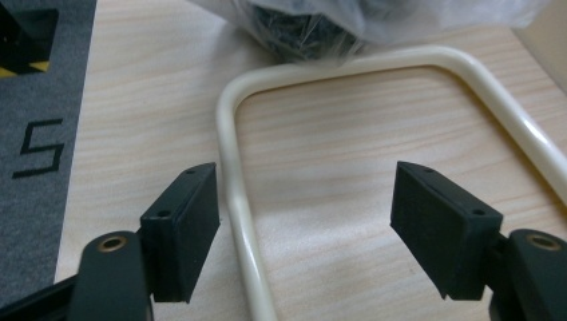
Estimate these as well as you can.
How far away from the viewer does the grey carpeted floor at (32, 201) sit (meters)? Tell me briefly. 0.786 m from the camera.
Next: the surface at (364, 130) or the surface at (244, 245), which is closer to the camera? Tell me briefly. The surface at (244, 245), I think.
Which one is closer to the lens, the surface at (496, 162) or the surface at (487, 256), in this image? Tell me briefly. Pretty sure it's the surface at (487, 256).
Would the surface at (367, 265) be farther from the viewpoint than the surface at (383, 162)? no
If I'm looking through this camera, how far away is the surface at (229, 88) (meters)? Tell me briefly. I'd estimate 0.165 m.
